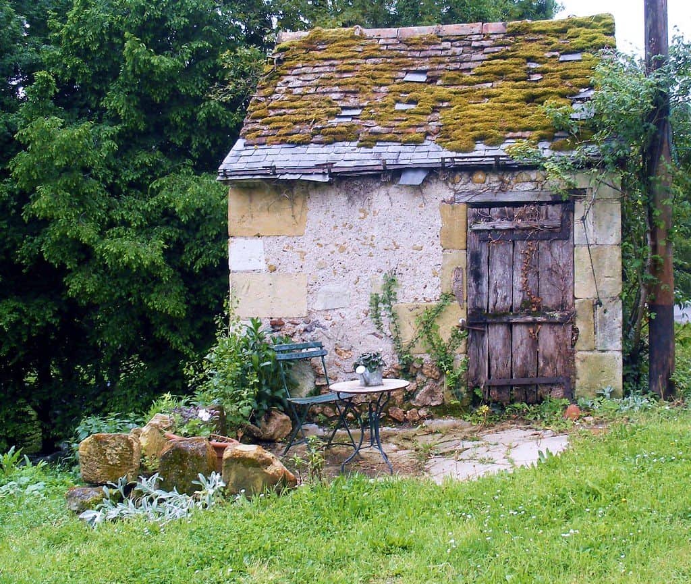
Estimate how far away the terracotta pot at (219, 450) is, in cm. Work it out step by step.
Endpoints: (219, 435), (219, 473)
True size: about 27.1 cm
Apparent size = 473 - 435 = 38 px
Focal length: about 670 px
Distance from the camera = focal length * true size / apparent size = 670 * 27.1 / 38 = 477.8 cm
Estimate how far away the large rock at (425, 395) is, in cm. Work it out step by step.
Endpoints: (412, 400), (443, 400)
True size: about 31.0 cm
Apparent size = 443 - 412 = 31 px
Distance from the camera = focal length * true size / apparent size = 670 * 31.0 / 31 = 670.0 cm
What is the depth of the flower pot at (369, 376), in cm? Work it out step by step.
Endpoints: (356, 372), (382, 372)
True size: about 21.5 cm
Apparent size = 382 - 356 = 26 px
Distance from the camera = focal length * true size / apparent size = 670 * 21.5 / 26 = 554.0 cm
